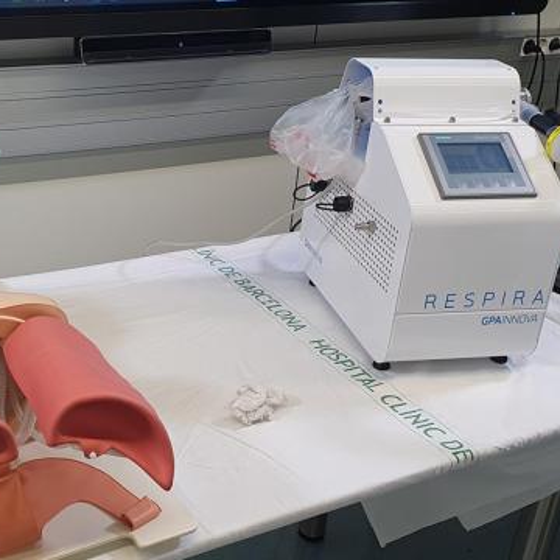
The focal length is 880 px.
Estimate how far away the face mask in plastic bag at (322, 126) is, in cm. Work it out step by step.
Endpoints: (349, 84), (349, 183)
Actual size: about 16.7 cm
Apparent size = 183 - 84 = 99 px
Depth = focal length * actual size / apparent size = 880 * 16.7 / 99 = 148.4 cm
